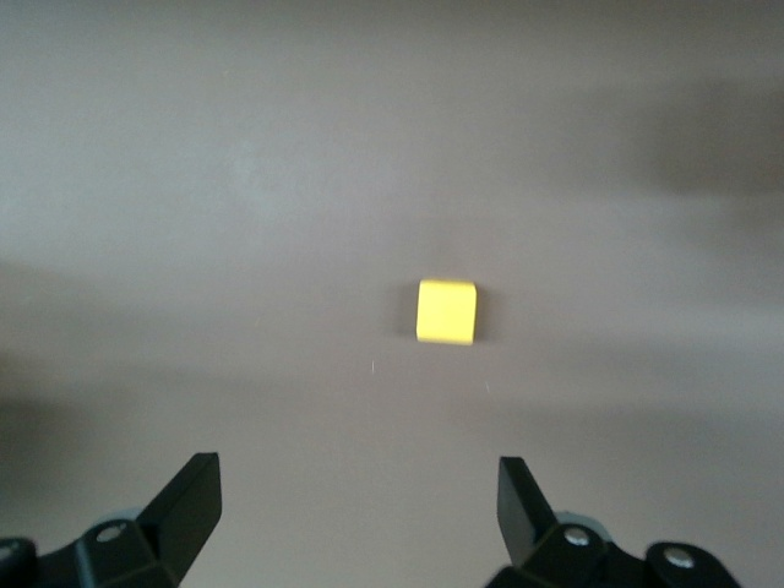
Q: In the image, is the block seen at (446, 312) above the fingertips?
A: yes
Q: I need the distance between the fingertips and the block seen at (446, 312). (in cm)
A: approximately 25.7 cm
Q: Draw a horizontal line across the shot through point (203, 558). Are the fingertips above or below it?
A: above
